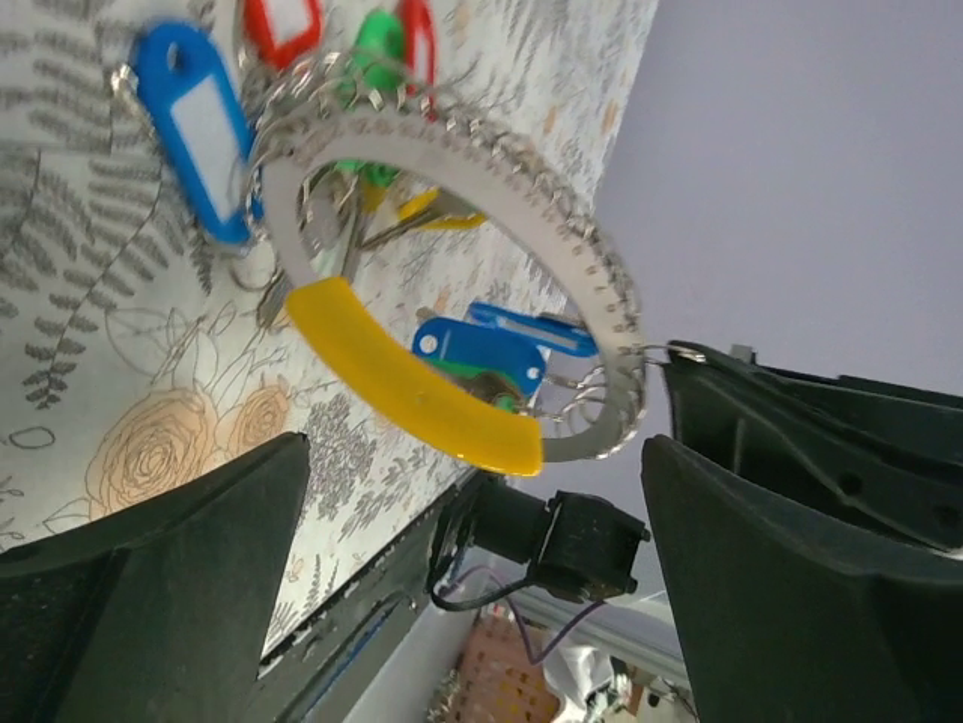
If the blue tag at (x=185, y=91) drifted to the right in the image and the blue key at (x=446, y=342) didn't move, would the two get closer horizontally?
Yes
Reading the scene right to left like a line of text, which comes first, the blue key at (x=446, y=342) or the blue tag at (x=185, y=91)?
The blue key
If a banner gradually covered the image from the bottom up, which of the blue key at (x=446, y=342) or the red tag at (x=286, y=29) would be hidden first?
The blue key
In a camera coordinate system whose z axis points into the scene, would the blue tag at (x=185, y=91) sit at a higher z than the blue key at (x=446, y=342)?
No
Sliding the red tag at (x=286, y=29) straight sideways out of the frame, which way is the shorter trip, left or right?
Left
Subtracting the camera distance of the blue tag at (x=185, y=91) from that of the blue key at (x=446, y=342), is the result positive or negative?
Positive
